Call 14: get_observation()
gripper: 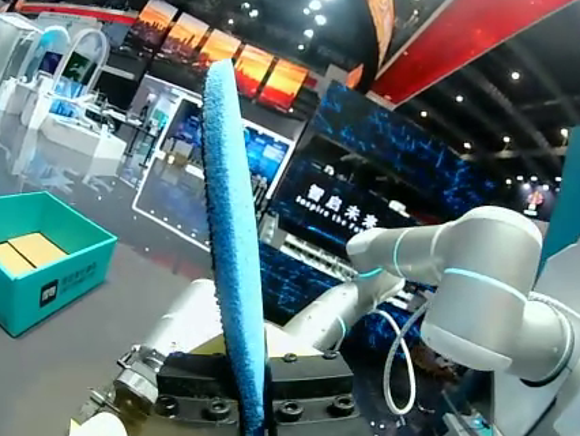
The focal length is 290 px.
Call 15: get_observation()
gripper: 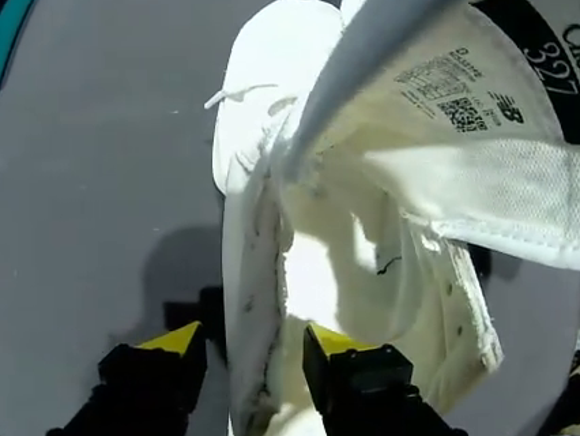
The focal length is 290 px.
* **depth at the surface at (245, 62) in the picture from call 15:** 0.17 meters
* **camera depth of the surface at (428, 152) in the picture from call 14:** 2.36 meters
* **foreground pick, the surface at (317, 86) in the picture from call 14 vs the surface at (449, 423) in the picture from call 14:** the surface at (449, 423) in the picture from call 14
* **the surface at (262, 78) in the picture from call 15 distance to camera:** 0.17 meters
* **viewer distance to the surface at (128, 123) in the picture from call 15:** 0.16 meters
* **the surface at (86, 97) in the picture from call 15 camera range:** 0.16 meters
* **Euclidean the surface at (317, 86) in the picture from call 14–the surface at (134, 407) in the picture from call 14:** 6.50 meters
